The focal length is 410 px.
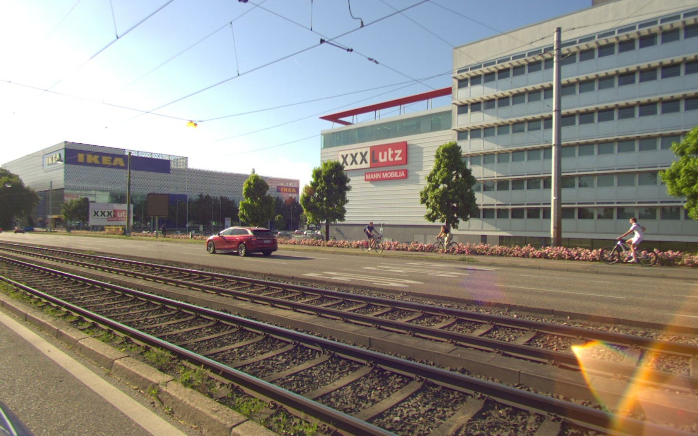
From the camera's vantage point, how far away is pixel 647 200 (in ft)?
140

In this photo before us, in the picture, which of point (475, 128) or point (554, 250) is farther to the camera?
point (475, 128)

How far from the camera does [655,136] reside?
42.1 meters

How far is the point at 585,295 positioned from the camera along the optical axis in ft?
34.2

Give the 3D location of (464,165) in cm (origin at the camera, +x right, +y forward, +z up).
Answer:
(728, 2639, 322)

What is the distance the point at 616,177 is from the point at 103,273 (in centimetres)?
4779

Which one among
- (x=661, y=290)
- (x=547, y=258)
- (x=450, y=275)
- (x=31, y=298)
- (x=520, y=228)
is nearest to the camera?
(x=31, y=298)

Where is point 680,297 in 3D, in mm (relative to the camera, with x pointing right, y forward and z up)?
(7992, 10332, -1861)

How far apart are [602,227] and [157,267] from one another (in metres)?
45.1

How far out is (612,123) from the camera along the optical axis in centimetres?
4463

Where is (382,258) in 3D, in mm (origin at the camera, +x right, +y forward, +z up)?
(1802, 22467, -2166)

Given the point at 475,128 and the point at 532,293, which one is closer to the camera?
the point at 532,293

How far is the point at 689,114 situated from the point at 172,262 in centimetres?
4746

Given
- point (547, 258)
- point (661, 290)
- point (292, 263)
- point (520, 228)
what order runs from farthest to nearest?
point (520, 228) → point (547, 258) → point (292, 263) → point (661, 290)

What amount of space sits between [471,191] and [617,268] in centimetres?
936

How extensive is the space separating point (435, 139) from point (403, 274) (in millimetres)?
66118

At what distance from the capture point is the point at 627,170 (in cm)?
4261

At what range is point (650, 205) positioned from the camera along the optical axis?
4140 cm

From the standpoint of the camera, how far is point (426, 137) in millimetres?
78464

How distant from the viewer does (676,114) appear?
135 feet

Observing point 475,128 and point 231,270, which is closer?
point 231,270

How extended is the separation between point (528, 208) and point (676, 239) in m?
13.6

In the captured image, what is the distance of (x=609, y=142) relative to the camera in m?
44.8
